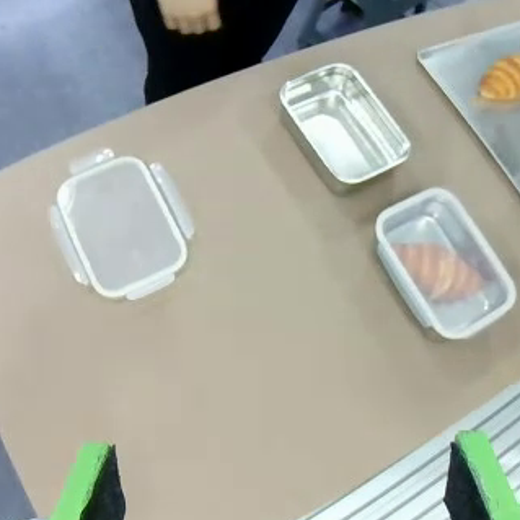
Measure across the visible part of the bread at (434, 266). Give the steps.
True span: about 10.7 cm
Opposite edges: (410, 242), (466, 298)
Span in the image = sqrt((466 - 410)^2 + (298 - 242)^2) = 79 px
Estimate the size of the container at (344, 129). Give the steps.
True span: about 18.1 cm
Opposite edges: (308, 74), (376, 175)
Span in the image = sqrt((376 - 308)^2 + (175 - 74)^2) = 122 px
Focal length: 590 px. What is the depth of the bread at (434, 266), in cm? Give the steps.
Distance = focal length * true span / span in the image = 590 * 10.7 / 79 = 79.9 cm
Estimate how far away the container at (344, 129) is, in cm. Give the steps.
Distance = focal length * true span / span in the image = 590 * 18.1 / 122 = 87.5 cm
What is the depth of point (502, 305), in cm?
72.8
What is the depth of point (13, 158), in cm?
176.0
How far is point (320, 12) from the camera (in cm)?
184.9
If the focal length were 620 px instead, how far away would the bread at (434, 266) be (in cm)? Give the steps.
Distance = focal length * true span / span in the image = 620 * 10.7 / 79 = 84.0 cm
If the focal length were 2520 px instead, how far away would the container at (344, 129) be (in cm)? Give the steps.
Distance = focal length * true span / span in the image = 2520 * 18.1 / 122 = 373.9 cm
